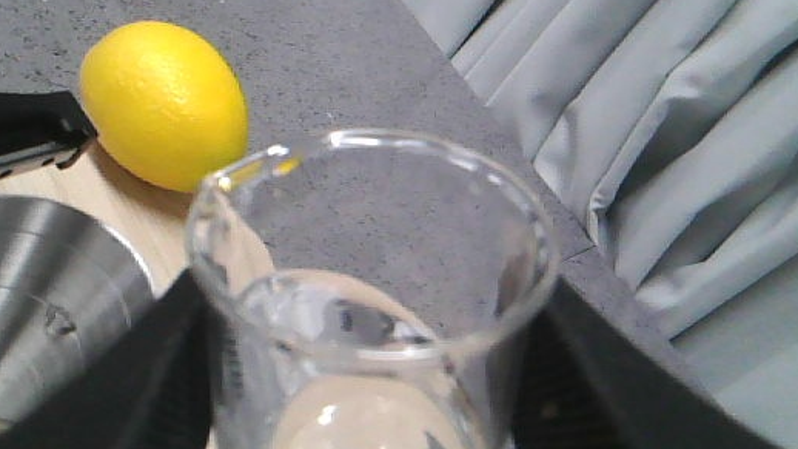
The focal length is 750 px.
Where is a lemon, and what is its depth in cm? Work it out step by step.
Pixel: (160, 94)
Endpoints: (101, 144), (226, 60)
Apparent size = √((226 - 101)² + (144 - 60)²) = 151 px
Physical size ≈ 6.5 cm
Distance from the camera = focal length × physical size / apparent size = 750 × 6.5 / 151 = 32.3 cm
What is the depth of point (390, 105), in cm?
56.4
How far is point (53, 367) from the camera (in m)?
0.148
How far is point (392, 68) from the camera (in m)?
0.605
